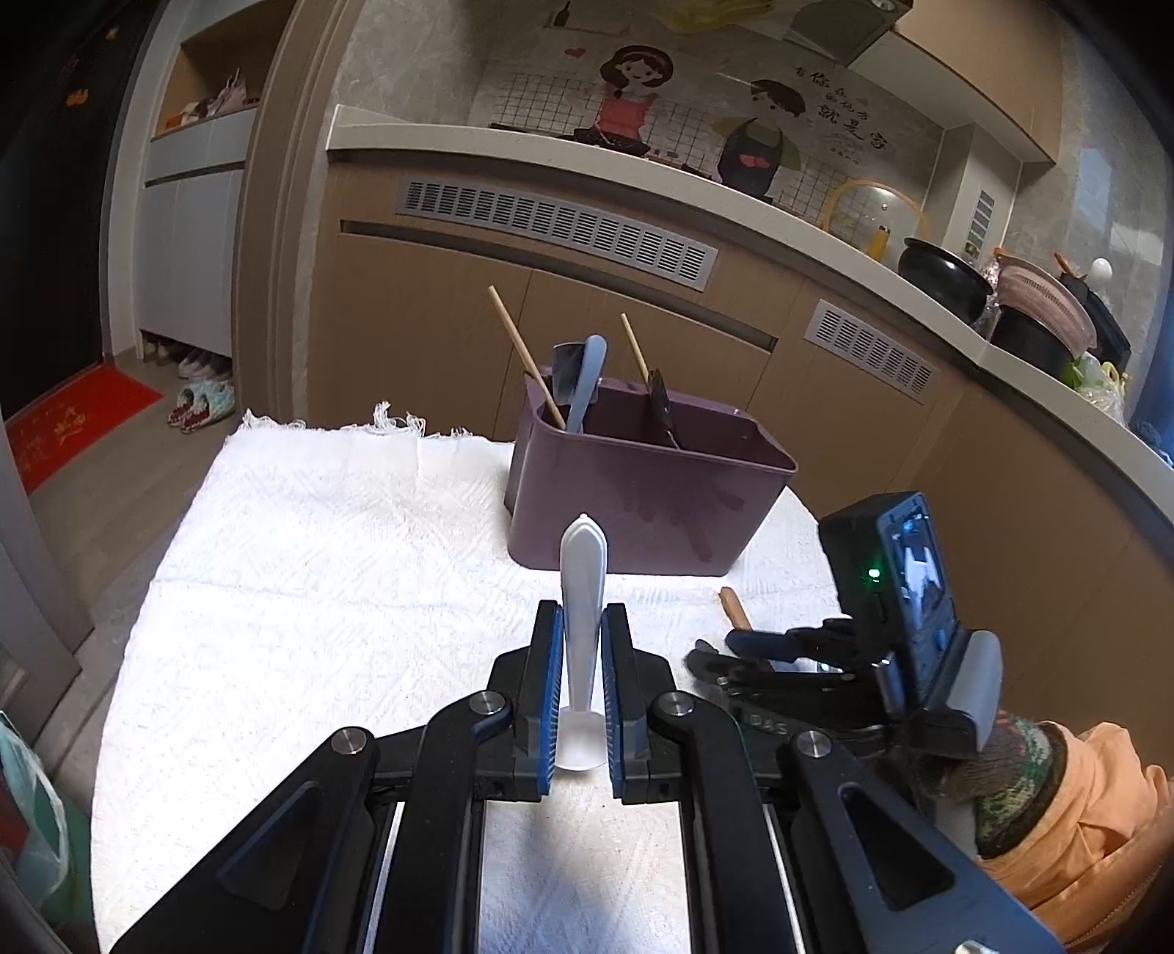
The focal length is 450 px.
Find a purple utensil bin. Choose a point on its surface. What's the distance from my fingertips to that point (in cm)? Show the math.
Where the fingertips would meet: pixel (583, 617), depth: about 13.1 cm
Purple utensil bin: pixel (674, 511), depth: about 28.8 cm
Forward = object depth - fingertip depth = 28.8 - 13.1 = 15.7 cm
Right of the fingertips: about 5.8 cm
Down from the fingertips: about -2.7 cm
Total distance = sqrt(forward^2 + right^2 + down^2) = sqrt(15.7^2 + 5.8^2 + (-2.7)^2) = 17.0 cm
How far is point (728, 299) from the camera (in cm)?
68.5
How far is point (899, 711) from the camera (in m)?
0.132
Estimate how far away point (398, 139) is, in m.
0.580
